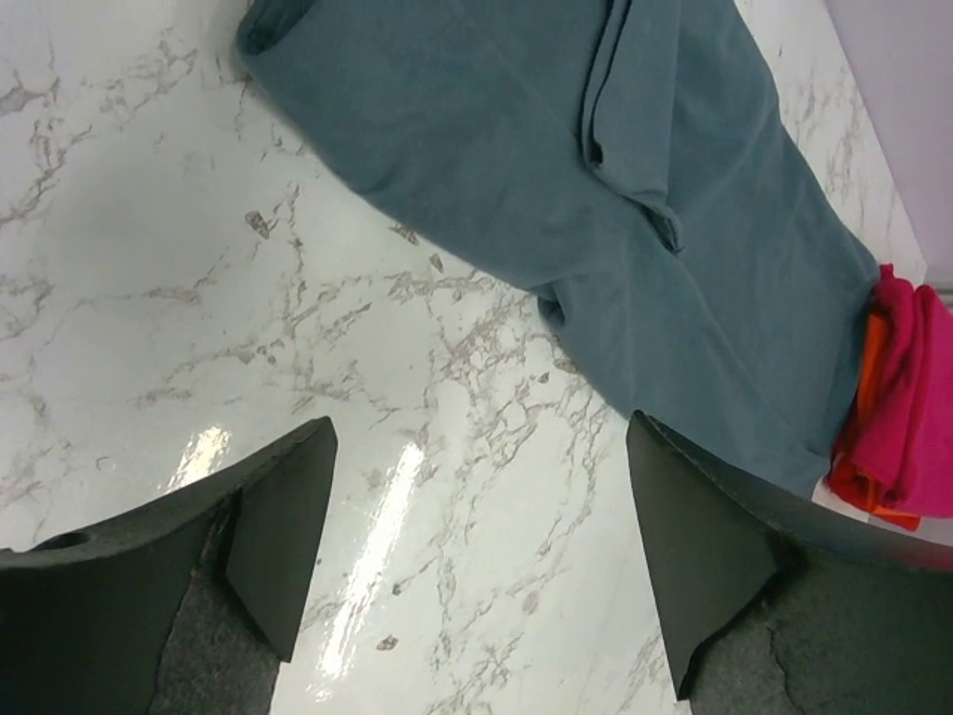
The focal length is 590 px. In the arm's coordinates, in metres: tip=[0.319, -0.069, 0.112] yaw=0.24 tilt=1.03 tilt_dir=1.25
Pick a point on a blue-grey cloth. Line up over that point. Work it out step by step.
Blue-grey cloth: at (593, 149)
Where the gripper would land: (308, 396)
Gap right in the picture ≈ 0.136 m
Gap up in the picture ≈ 0.112 m
Picture right, in the arm's axes = (cos(yaw), sin(yaw)) = (cos(0.24), sin(0.24)) = (0.971, 0.238)
Picture up, in the arm's axes = (-sin(yaw), cos(yaw)) = (-0.238, 0.971)
Move = gap right · picture right + gap up · picture up = 0.136 · (0.971, 0.238) + 0.112 · (-0.238, 0.971) = (0.105, 0.141) m
Goal = tip + move = (0.319, -0.069) + (0.105, 0.141) = (0.424, 0.072) m
Length of the move = √(0.105² + 0.141²) = 0.176 m
Already lined up (within 0.02 m)? 0.176 ≥ 0.02, so no
